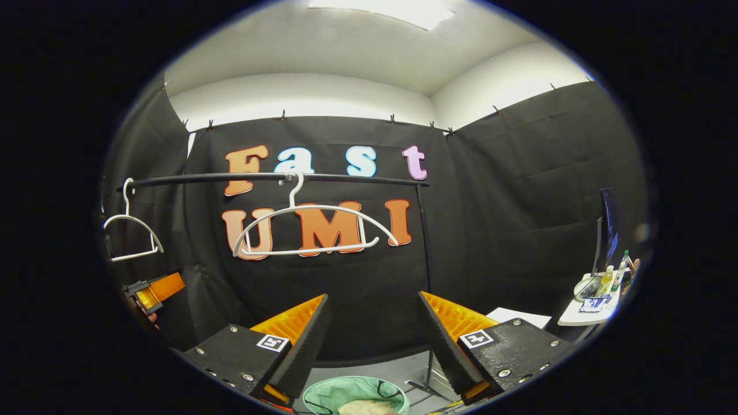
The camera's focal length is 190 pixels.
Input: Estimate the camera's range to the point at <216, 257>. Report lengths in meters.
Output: ~0.782 meters
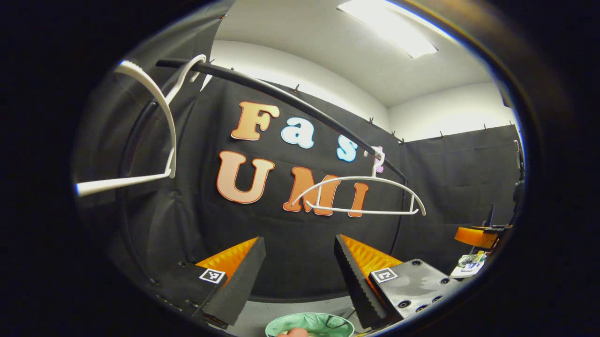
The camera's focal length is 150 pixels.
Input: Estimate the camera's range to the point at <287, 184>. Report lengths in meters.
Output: ~0.911 meters
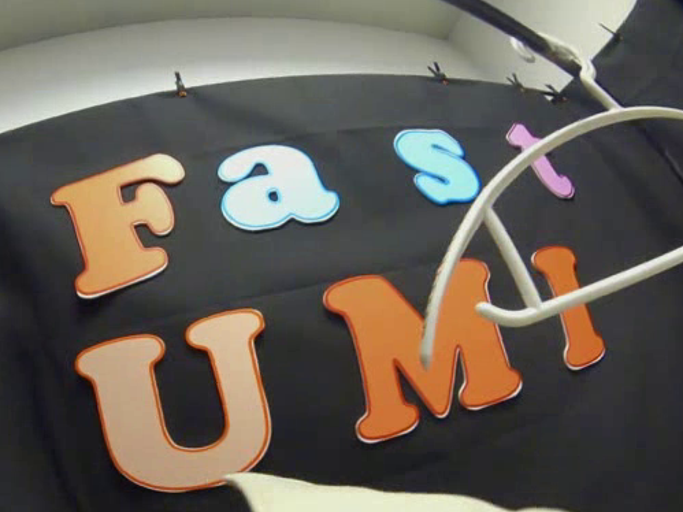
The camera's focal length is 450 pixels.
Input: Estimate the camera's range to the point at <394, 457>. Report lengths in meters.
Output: ~0.671 meters
